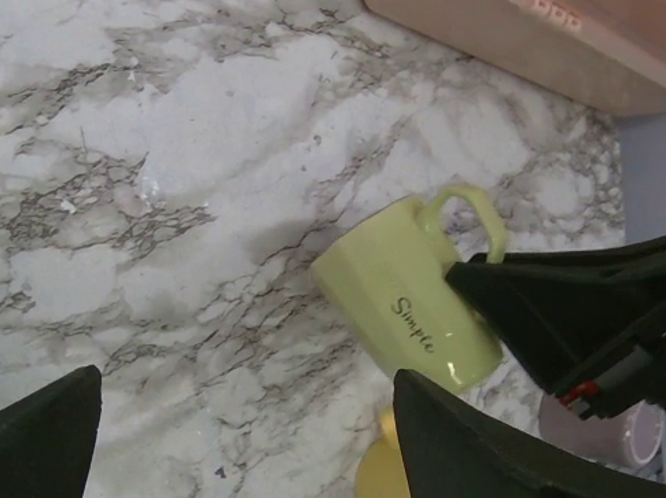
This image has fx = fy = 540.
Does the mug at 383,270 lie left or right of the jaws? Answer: right
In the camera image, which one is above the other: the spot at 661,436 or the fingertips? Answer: the fingertips
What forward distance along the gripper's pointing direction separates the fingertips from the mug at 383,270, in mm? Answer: 133
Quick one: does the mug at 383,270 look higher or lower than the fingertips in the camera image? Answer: higher
